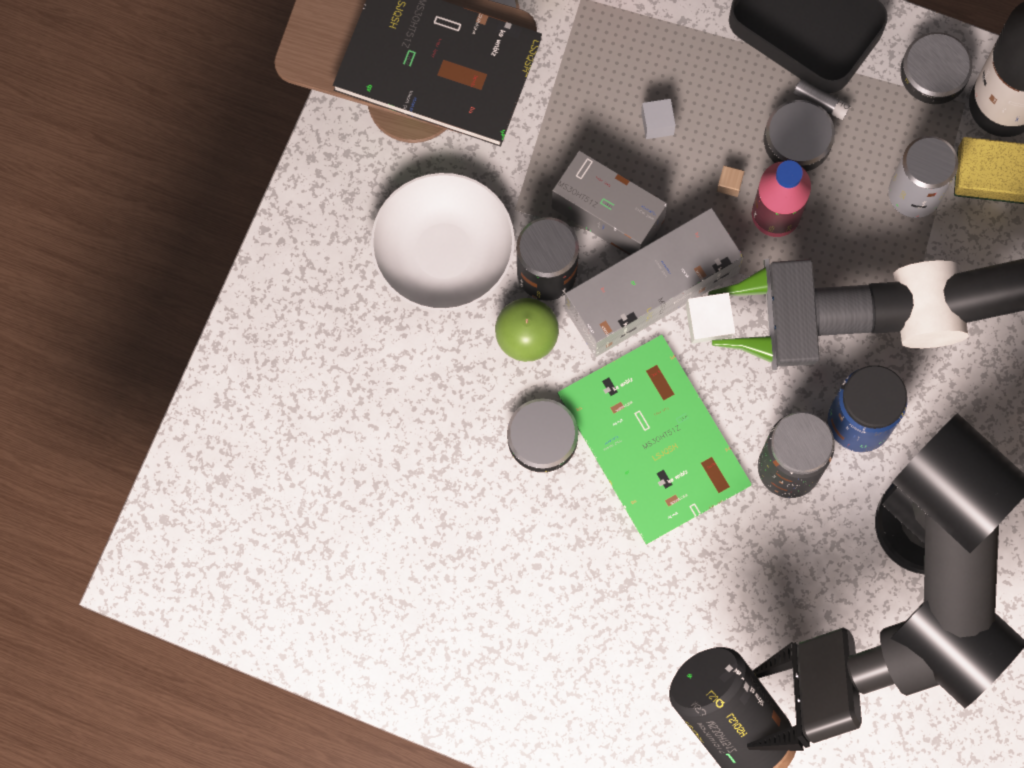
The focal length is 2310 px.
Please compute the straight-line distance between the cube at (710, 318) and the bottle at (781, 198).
0.6 feet

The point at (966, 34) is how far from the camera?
9.5 feet

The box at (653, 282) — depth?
9.0 feet

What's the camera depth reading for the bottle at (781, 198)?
8.9 feet

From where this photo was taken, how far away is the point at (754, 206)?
9.2 feet

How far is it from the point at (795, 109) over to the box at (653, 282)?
1.0 feet

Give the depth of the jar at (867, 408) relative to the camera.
8.7 feet

